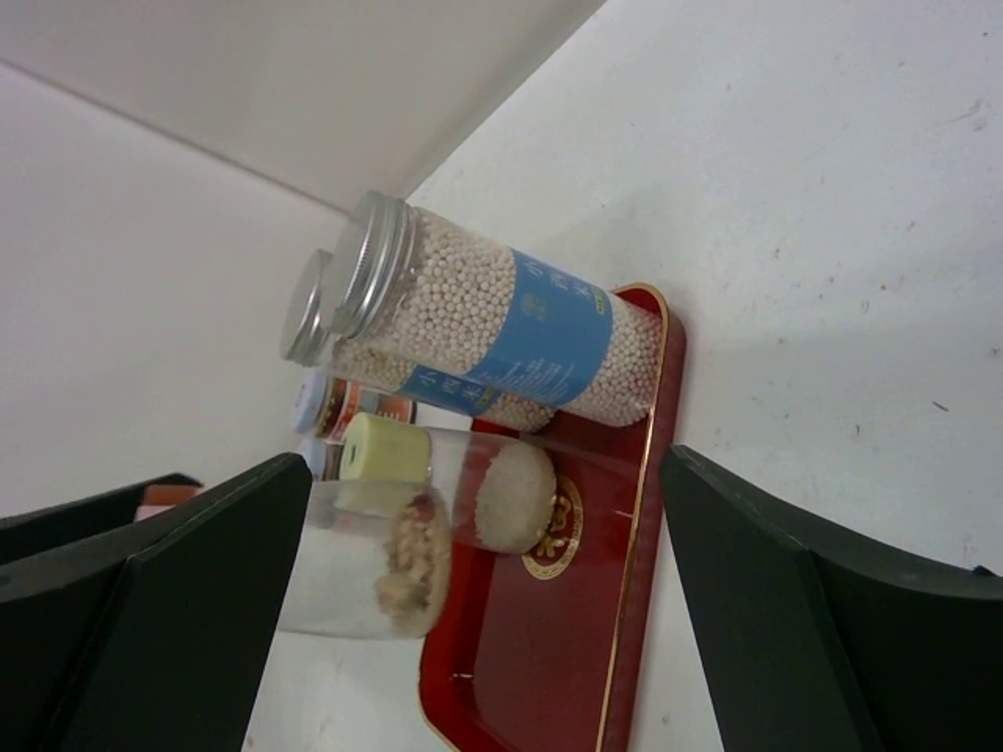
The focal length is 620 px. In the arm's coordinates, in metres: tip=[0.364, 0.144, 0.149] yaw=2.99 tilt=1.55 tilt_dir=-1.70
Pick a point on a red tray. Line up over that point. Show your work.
Red tray: pixel (530, 658)
Spot straight below the gripper: (805, 564)
Error right in the picture ~ -0.158 m
Error up in the picture ~ 0.005 m, after correcting for the viewing angle (in raw pixels, the point is below the landing spot)
Picture right, in the arm's axes = (cos(yaw), sin(yaw)) = (cos(2.99), sin(2.99)) = (-0.989, 0.151)
Picture up, in the arm's axes = (-sin(yaw), cos(yaw)) = (-0.151, -0.989)
Move = error right * picture right + error up * picture up = -0.158 * (-0.989, 0.151) + 0.005 * (-0.151, -0.989) = (0.156, -0.029) m
Target = tip + move = (0.364, 0.144) + (0.156, -0.029) = (0.520, 0.115) m
Length of the move = sqrt(0.156**2 + (-0.029)**2) = 0.159 m
Lined up before moving (within 0.02 m)? 0.159 >= 0.02, so no
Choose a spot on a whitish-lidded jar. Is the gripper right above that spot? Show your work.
Whitish-lidded jar: pixel (423, 290)
Spot straight below the gripper: (805, 564)
Error right in the picture ~ -0.035 m
Error up in the picture ~ 0.089 m
Picture right, in the arm's axes = (cos(yaw), sin(yaw)) = (cos(2.99), sin(2.99)) = (-0.989, 0.151)
Picture up, in the arm's axes = (-sin(yaw), cos(yaw)) = (-0.151, -0.989)
Move = error right * picture right + error up * picture up = -0.035 * (-0.989, 0.151) + 0.089 * (-0.151, -0.989) = (0.021, -0.093) m
Target = tip + move = (0.364, 0.144) + (0.021, -0.093) = (0.385, 0.051) m
Length of the move = sqrt(0.021**2 + (-0.093)**2) = 0.095 m
Lined up (within 0.02 m)? 0.095 >= 0.02, so no
